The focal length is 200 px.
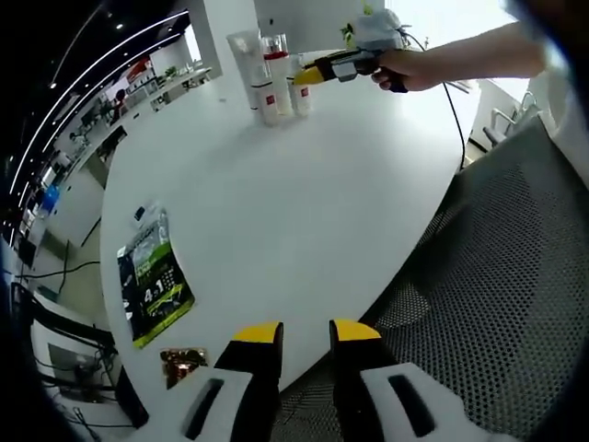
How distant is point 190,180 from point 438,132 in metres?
0.449

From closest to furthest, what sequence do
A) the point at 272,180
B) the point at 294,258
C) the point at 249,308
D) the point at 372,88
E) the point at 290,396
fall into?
the point at 290,396, the point at 249,308, the point at 294,258, the point at 272,180, the point at 372,88

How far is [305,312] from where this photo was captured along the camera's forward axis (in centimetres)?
14.9

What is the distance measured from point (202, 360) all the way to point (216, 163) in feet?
0.860

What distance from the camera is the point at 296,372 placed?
123 mm

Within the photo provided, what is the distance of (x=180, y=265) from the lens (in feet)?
0.594

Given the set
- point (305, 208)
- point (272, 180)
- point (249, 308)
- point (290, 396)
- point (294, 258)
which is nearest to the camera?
point (290, 396)

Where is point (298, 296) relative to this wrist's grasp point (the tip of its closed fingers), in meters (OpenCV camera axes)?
(-0.001, 0.003, 0.032)

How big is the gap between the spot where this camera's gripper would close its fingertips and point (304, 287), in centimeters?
3.6

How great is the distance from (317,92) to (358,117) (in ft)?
0.553

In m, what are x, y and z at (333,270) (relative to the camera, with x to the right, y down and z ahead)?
(0.026, 0.033, 0.165)

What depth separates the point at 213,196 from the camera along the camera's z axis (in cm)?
22.7

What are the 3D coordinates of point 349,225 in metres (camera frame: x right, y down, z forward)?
(0.045, -0.007, 0.186)

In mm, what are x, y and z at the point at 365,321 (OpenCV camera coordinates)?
(51, 73, 141)

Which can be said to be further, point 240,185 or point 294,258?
point 240,185

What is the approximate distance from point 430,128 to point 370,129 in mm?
140

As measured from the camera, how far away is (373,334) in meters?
0.083

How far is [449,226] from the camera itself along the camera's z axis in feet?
0.582

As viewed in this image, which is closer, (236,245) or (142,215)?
(236,245)

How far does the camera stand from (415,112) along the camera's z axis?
1.027 feet

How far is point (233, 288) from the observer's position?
16.4 cm

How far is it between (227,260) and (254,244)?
31mm

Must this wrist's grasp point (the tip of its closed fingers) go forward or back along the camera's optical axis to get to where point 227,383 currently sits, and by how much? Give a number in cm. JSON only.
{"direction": "back", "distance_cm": 7.5}

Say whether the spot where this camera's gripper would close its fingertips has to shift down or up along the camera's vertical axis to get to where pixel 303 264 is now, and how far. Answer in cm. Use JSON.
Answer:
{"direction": "up", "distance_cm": 2.2}

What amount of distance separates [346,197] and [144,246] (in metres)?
0.270

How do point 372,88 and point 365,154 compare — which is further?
point 372,88

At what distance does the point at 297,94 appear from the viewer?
274mm
